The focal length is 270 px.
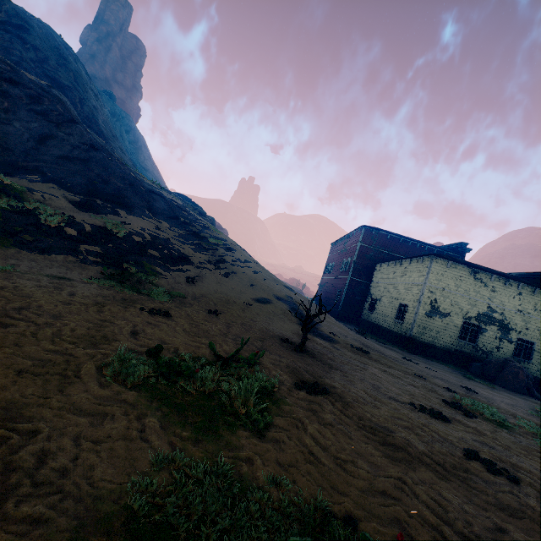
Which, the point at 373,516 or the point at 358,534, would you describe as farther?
the point at 373,516

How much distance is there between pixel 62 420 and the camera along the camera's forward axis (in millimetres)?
2561

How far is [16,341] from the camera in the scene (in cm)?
378

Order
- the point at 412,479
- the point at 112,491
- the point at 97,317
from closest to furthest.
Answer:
the point at 112,491, the point at 412,479, the point at 97,317

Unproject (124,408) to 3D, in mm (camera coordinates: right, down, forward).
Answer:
(-1637, 1552, 3037)

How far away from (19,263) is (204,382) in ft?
26.8

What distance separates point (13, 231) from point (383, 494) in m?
13.1

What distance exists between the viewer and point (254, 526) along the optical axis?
81.6 inches

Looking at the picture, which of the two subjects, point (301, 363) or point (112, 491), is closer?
point (112, 491)

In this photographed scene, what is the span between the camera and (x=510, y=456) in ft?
17.1

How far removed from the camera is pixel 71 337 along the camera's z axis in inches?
175

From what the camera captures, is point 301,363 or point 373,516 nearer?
point 373,516

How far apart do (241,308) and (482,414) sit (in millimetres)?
8983

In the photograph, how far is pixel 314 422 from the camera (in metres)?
4.12

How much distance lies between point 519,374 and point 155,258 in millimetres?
21604

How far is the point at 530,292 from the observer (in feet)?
63.5

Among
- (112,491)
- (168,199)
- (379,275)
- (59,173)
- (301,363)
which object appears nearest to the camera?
(112,491)

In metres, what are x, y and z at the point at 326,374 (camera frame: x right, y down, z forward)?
(1.42, 2.64, 6.85)

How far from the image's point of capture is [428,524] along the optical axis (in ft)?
8.92

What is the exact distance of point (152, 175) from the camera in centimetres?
6669

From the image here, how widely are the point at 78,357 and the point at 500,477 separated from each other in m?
6.67

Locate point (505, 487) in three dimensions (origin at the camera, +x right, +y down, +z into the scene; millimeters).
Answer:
(3396, 3128, 3902)

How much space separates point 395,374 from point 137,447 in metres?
9.14
